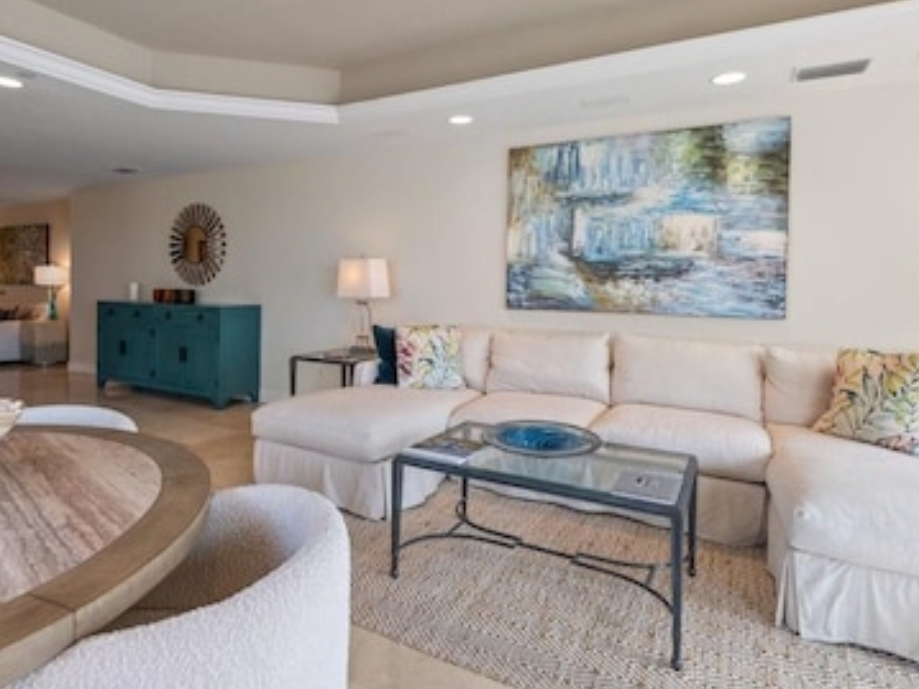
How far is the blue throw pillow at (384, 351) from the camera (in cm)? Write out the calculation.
Edge pixels: (383, 325), (386, 384)
Actual span ≈ 37.9 cm
Span in the image = √((386 - 383)² + (384 - 325)²) = 59 px
Focal length ≈ 580 px
Distance = focal length · actual span / span in the image = 580 · 37.9 / 59 = 372.6 cm
